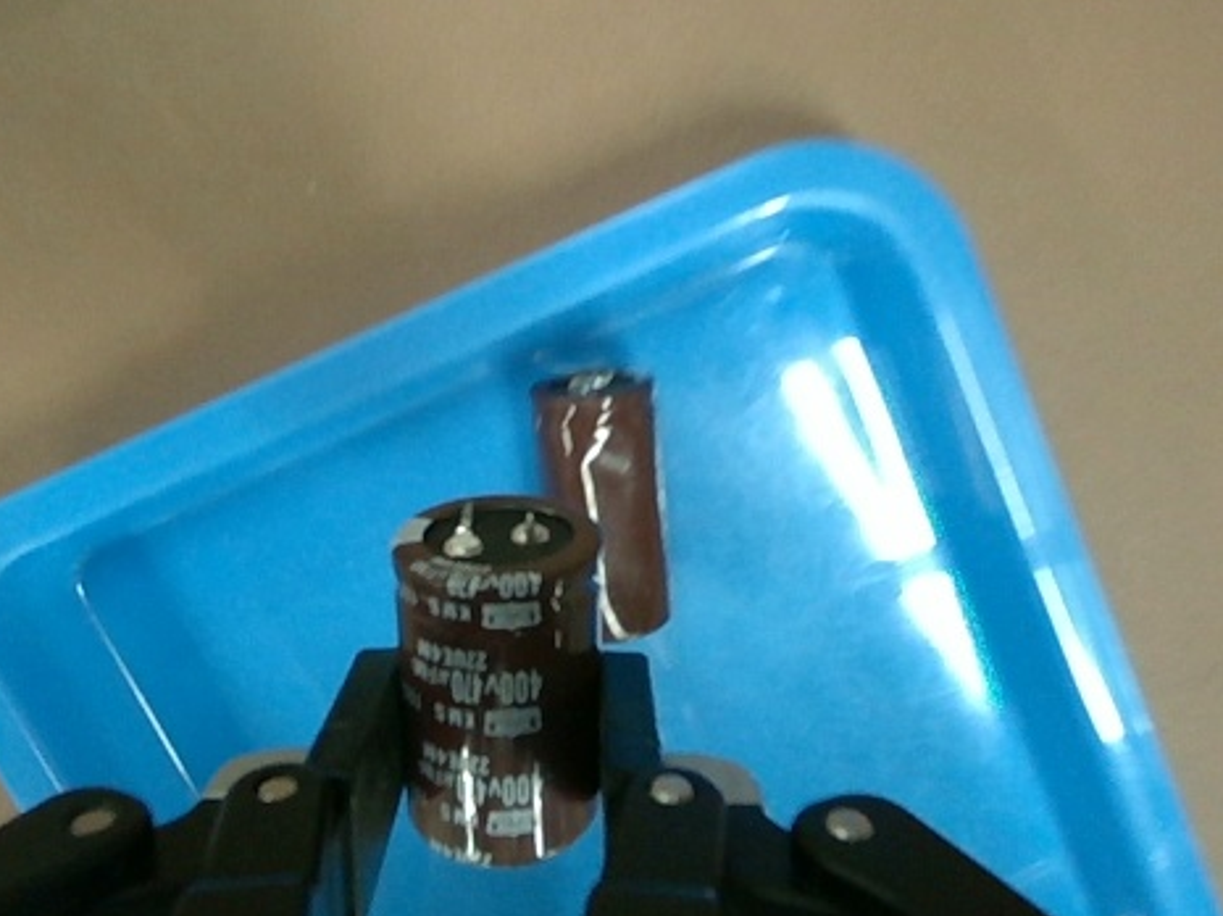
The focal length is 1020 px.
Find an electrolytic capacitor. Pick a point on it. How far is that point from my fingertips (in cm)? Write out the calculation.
Where the fingertips would meet: at (499, 746), depth ≈ 16.4 cm
Electrolytic capacitor: at (487, 688), depth ≈ 13.8 cm
Forward = object depth - fingertip depth = 13.8 - 16.4 = -2.6 cm
Right of the fingertips ≈ 0.0 cm
Down from the fingertips ≈ -1.8 cm
Straight-line distance = √(forward² + right² + down²) = √((-2.6)² + 0.0² + (-1.8)²) = 3.2 cm
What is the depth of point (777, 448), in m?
0.261
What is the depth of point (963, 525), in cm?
25.6
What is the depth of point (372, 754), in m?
0.135
